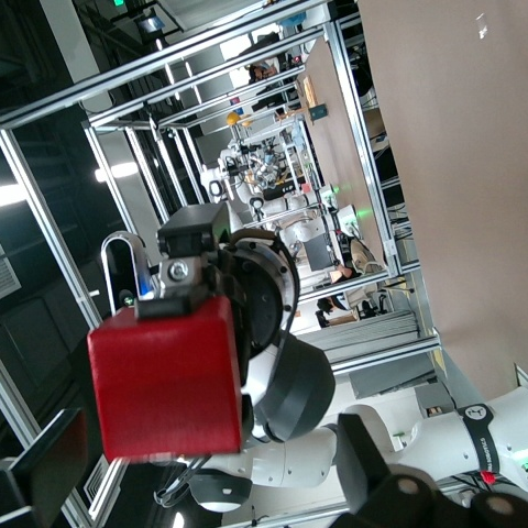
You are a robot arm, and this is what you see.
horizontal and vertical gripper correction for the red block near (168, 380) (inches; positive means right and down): -0.4, -1.4
